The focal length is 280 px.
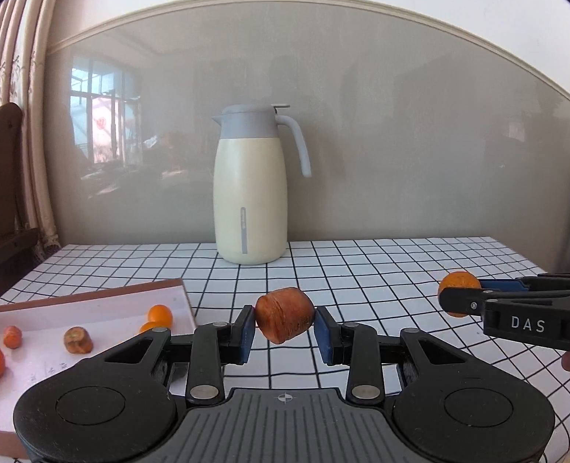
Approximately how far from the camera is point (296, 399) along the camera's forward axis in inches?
2.24

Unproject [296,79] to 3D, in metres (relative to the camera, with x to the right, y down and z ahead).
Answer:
(0.023, -0.316, 0.508)

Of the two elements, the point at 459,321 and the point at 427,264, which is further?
the point at 427,264

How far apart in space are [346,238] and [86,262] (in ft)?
1.89

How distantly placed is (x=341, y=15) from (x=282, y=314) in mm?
628

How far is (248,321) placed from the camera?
4.85 inches

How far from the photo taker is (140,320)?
0.31 meters

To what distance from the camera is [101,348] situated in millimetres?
248

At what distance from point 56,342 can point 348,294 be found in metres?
0.41

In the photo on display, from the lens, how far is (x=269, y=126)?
427 millimetres

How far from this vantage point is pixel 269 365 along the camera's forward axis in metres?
0.26

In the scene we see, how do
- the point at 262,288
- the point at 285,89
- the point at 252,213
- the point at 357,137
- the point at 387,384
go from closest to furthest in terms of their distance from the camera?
the point at 387,384 → the point at 262,288 → the point at 252,213 → the point at 285,89 → the point at 357,137

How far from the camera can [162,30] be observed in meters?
0.45

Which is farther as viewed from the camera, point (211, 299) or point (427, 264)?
point (427, 264)

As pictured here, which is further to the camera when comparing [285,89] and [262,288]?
[285,89]

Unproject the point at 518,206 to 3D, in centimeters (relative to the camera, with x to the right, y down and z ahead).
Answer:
(72.0, -8.9, 62.2)

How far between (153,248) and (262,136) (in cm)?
32.7

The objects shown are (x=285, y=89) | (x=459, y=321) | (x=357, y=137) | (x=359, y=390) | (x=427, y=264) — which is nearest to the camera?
(x=359, y=390)

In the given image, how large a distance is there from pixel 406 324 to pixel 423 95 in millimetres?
511

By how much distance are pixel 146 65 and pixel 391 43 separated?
0.55 m

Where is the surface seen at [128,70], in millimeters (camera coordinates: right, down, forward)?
(-350, -369, 470)

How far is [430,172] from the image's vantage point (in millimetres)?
583

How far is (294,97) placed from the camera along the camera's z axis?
0.52m
